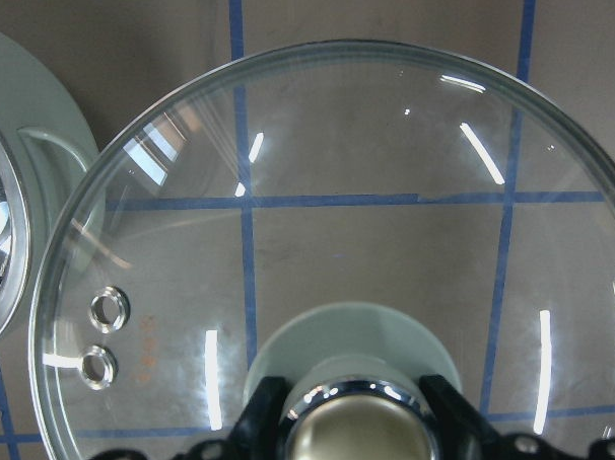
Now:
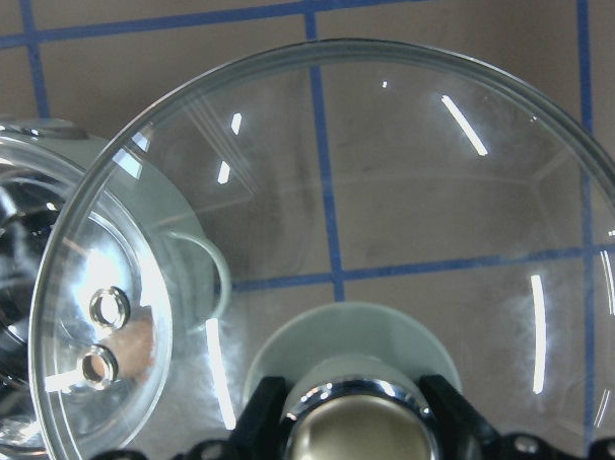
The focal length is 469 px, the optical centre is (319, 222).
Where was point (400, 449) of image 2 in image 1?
on the gripper
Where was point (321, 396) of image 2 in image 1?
moved
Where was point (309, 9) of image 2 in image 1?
out of view
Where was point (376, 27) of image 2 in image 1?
out of view
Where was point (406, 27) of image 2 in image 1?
out of view
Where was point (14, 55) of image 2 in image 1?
out of view
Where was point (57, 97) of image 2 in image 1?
out of view
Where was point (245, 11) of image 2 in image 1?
out of view
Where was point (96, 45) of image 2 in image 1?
out of view
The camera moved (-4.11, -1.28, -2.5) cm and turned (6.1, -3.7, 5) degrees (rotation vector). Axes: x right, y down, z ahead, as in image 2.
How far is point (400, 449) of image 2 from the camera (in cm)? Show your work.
Match in image 1: it moves with the camera, so can't triangulate
Depth ≈ 11.7 cm
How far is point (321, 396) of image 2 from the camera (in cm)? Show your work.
Match in image 1: it moved, so can't triangulate
Depth ≈ 12.6 cm
